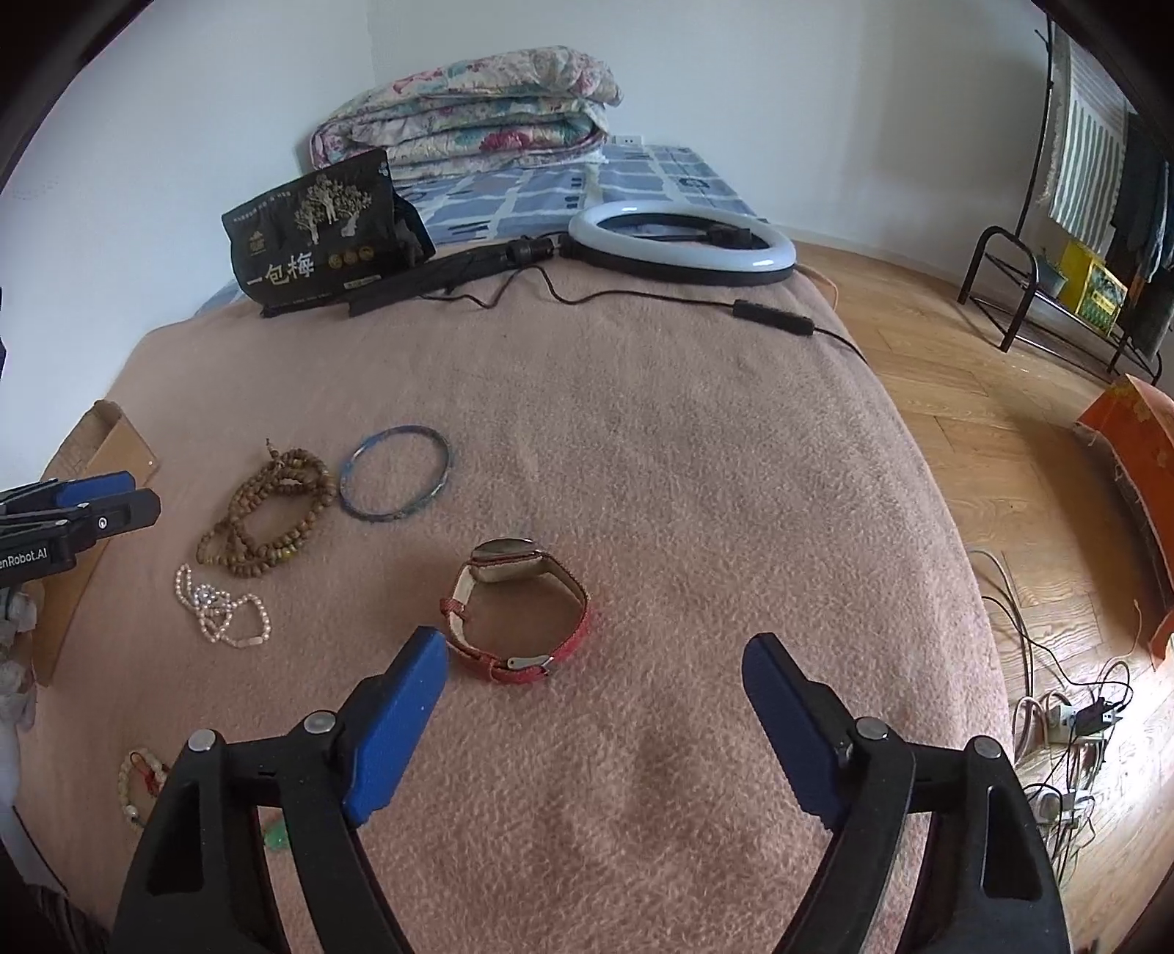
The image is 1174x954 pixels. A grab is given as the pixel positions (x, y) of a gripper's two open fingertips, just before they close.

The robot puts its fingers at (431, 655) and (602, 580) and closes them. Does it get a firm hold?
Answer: Yes

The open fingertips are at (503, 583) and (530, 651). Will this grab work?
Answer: No

